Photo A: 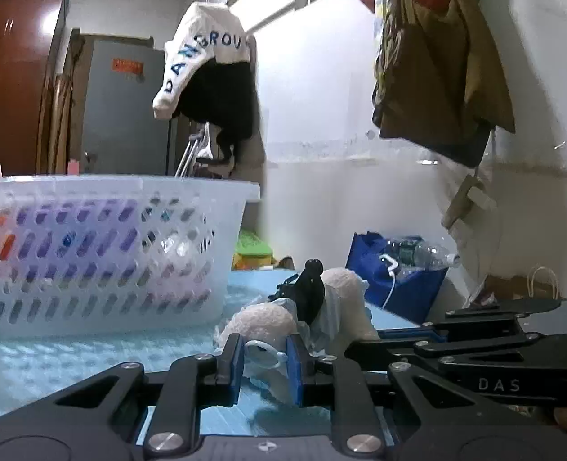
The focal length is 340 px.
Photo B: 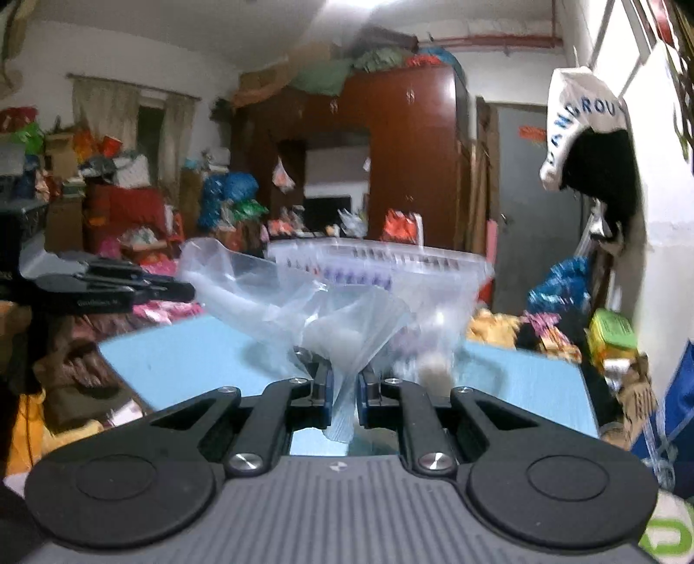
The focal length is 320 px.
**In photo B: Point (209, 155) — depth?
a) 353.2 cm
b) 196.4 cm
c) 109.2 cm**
a

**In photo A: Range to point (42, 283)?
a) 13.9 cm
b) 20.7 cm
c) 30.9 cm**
b

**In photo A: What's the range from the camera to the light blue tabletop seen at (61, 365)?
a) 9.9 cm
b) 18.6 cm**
b

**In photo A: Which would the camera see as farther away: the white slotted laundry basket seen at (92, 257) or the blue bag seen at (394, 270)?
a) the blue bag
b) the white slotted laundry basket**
a

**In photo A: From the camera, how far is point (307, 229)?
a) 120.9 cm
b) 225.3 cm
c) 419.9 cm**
a

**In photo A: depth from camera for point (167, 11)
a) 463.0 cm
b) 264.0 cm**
b

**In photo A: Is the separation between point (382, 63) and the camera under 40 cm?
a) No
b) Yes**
a

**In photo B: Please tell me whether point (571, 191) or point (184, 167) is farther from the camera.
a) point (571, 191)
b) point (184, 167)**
b

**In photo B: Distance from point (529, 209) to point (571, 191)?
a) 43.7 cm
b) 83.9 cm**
a

